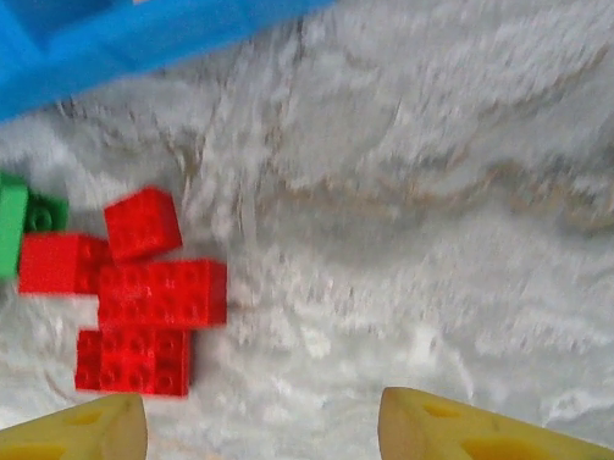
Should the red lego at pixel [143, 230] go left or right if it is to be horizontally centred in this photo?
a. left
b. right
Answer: b.
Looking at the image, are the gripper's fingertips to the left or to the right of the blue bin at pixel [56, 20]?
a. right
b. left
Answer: a.
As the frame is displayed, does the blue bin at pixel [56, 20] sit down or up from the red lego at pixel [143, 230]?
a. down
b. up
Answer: b.
